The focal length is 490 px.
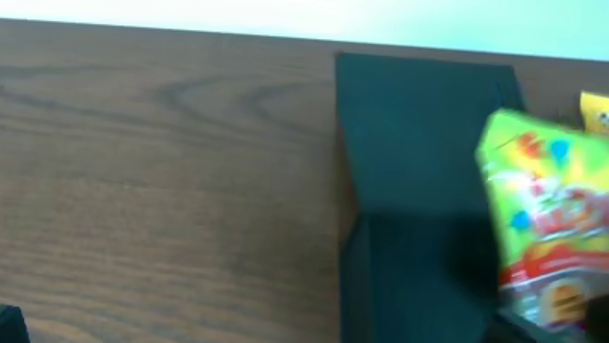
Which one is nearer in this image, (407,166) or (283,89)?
(407,166)

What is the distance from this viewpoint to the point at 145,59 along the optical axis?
0.516 metres

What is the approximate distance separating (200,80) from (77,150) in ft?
0.474

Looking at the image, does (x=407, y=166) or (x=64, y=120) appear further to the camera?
(x=64, y=120)

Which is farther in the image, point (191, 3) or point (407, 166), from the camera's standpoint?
point (191, 3)

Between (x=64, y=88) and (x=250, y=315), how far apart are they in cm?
30.2

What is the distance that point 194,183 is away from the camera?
1.449ft

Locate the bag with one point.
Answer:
(587, 227)

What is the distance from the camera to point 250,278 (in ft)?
1.313

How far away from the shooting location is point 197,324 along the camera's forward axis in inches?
14.76

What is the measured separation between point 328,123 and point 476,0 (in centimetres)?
22.5

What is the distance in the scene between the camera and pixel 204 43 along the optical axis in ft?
1.778

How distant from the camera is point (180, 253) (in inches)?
15.90

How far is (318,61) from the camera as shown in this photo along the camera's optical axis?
54.5 centimetres

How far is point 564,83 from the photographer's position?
1.871 feet

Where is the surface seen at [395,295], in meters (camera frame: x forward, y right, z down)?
(0.407, 0.071, 0.100)

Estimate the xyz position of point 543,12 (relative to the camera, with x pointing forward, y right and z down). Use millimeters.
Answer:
(574, 264, -178)

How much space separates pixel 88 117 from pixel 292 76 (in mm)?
216
